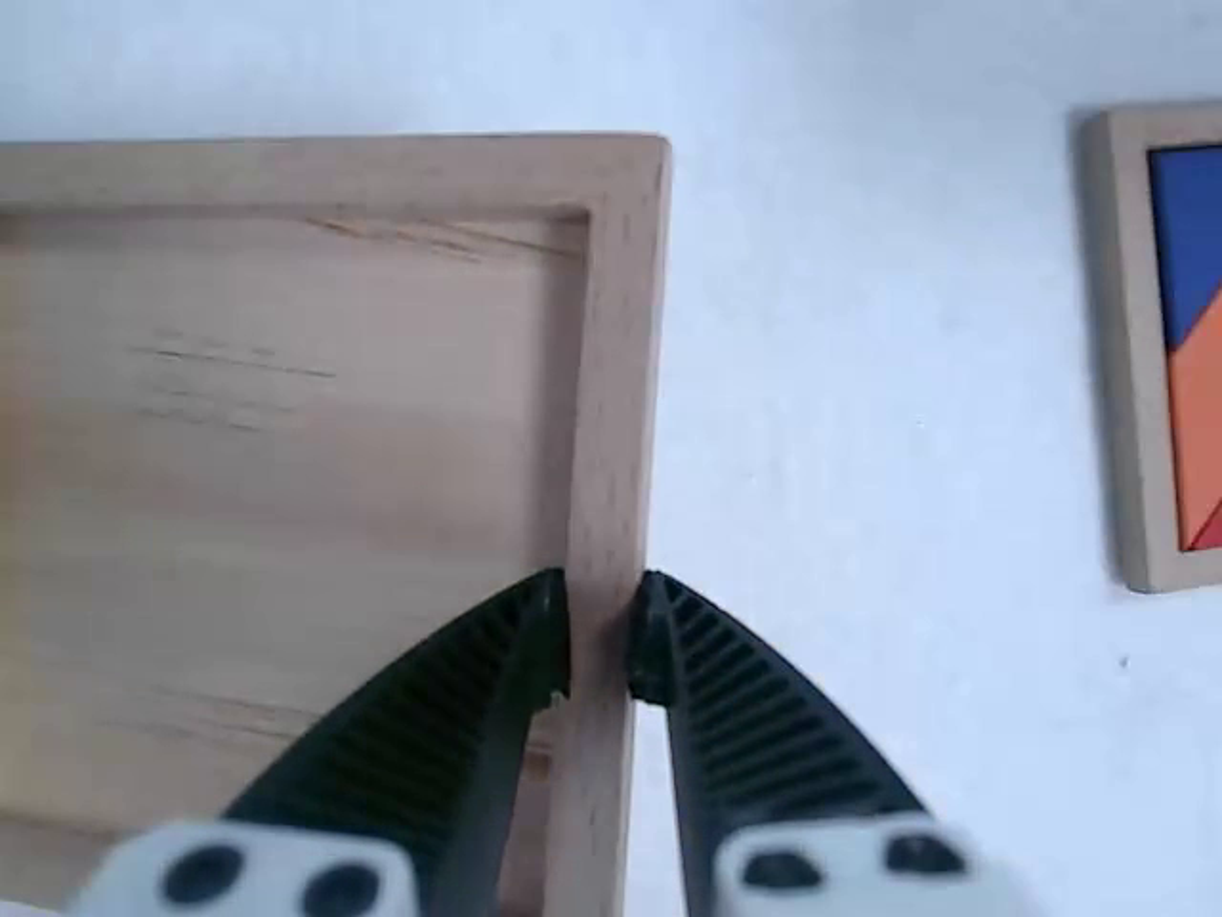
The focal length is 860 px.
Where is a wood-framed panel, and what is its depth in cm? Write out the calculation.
Location: (1161, 344)
Edges: (1147, 104), (1147, 593)
Apparent size = 593 - 104 = 489 px
Real size ≈ 11.7 cm
Distance from the camera = focal length × real size / apparent size = 860 × 11.7 / 489 = 20.6 cm
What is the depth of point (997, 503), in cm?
21.0
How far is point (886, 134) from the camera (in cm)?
20.2
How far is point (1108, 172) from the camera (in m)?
0.204
